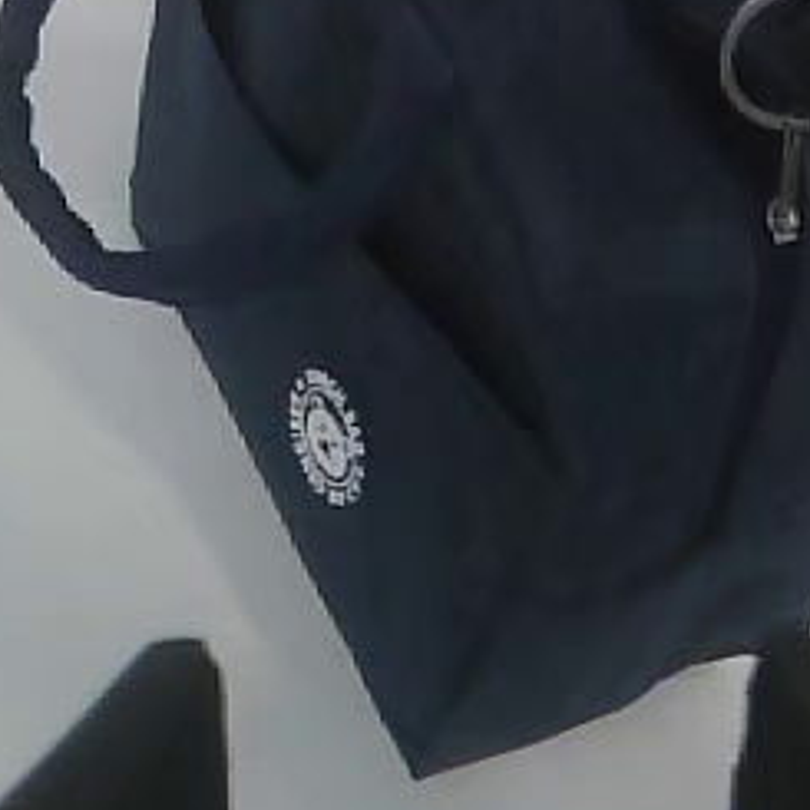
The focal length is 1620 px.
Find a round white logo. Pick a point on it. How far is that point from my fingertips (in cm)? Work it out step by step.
Where the fingertips would meet: pixel (483, 751), depth ≈ 12.0 cm
Round white logo: pixel (335, 441), depth ≈ 38.7 cm
Forward = object depth - fingertip depth = 38.7 - 12.0 = 26.7 cm
Right of the fingertips ≈ -3.0 cm
Down from the fingertips ≈ -0.4 cm
Distance = √(forward² + right² + down²) = √(26.7² + (-3.0)² + (-0.4)²) = 26.9 cm
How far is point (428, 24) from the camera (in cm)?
32.0
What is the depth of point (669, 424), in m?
0.314
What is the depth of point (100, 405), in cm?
47.8
